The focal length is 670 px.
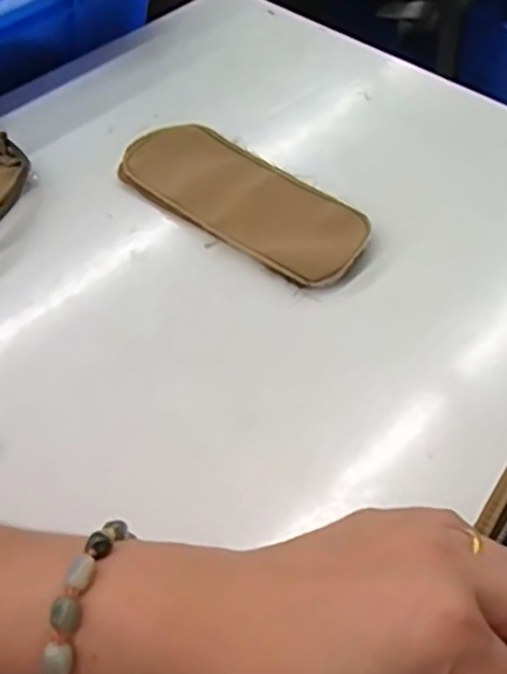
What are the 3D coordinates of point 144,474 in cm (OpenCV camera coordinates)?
(-5.7, 7.2, 35.5)

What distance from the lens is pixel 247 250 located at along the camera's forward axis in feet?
1.380

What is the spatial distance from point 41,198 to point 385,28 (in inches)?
37.44

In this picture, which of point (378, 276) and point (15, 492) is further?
point (378, 276)

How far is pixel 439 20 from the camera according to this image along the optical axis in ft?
3.746

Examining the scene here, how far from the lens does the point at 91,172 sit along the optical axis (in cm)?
48.5

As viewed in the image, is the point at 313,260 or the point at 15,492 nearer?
the point at 15,492

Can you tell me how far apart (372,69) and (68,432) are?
0.375 metres

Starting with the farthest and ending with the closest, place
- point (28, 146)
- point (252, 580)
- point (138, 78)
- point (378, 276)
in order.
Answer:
1. point (138, 78)
2. point (28, 146)
3. point (378, 276)
4. point (252, 580)

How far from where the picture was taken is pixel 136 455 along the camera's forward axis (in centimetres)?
35.9

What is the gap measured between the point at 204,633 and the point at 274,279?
0.737 ft

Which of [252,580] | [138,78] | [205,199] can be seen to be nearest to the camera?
[252,580]

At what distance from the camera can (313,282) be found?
1.310 feet

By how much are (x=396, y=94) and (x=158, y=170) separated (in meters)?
0.196

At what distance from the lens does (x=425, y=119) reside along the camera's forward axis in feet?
1.592

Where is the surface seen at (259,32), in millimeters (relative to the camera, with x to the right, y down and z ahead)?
(5, -272, 591)

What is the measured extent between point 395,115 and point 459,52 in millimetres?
780

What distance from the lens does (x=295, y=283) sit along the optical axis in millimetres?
402

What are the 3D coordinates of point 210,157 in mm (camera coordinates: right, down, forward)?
(-31, -128, 475)

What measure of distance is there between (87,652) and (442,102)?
432 millimetres

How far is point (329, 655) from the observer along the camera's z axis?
0.712 ft

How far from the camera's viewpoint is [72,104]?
546 mm

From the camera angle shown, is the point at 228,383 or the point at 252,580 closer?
the point at 252,580
